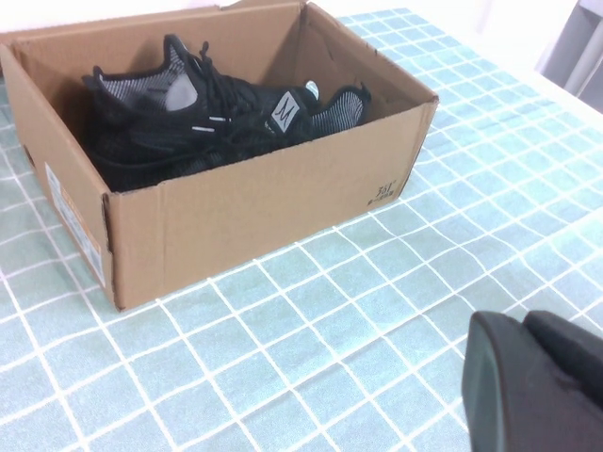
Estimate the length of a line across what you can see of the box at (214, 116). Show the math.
True size: about 34.6 cm
Edge pixels: (42, 186), (376, 51)
Size in the image = sqrt((376 - 42)^2 + (186 - 51)^2) = 360 px
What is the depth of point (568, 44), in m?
1.40
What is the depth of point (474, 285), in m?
0.53
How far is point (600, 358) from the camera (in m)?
0.09
